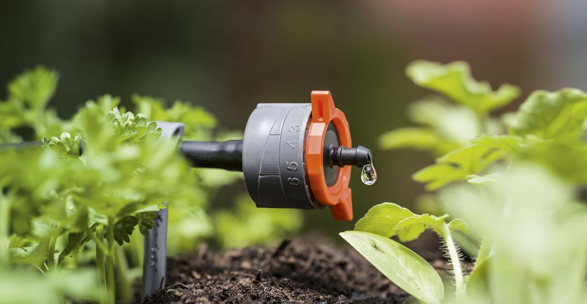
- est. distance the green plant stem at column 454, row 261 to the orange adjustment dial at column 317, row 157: 3.4 centimetres
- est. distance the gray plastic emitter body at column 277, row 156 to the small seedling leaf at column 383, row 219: 2.7 centimetres
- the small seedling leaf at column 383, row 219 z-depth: 14.7 centimetres
